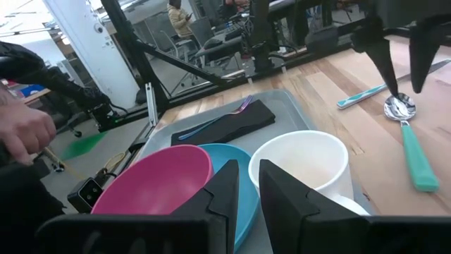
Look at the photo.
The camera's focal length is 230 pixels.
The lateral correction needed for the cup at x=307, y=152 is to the right.
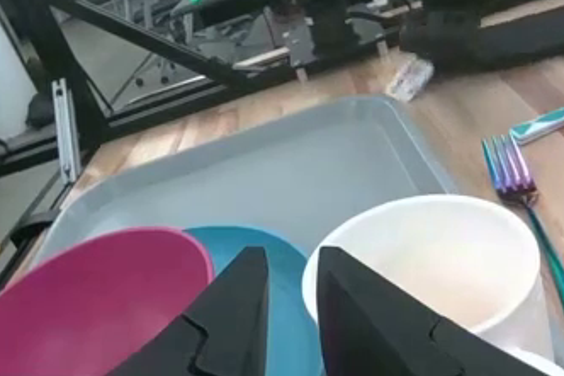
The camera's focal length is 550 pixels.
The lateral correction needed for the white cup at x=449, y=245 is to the right.
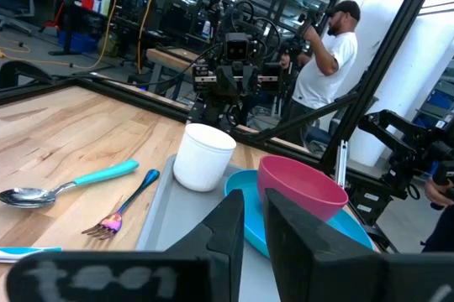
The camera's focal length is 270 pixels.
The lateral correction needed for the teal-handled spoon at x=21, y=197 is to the left.
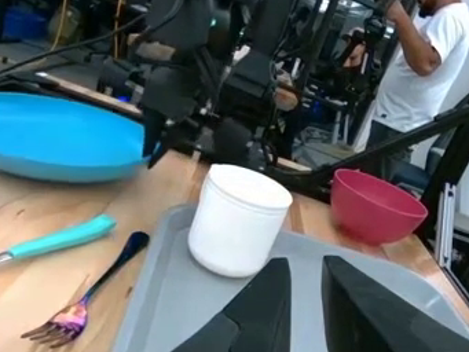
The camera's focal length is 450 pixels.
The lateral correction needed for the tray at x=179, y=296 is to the left.
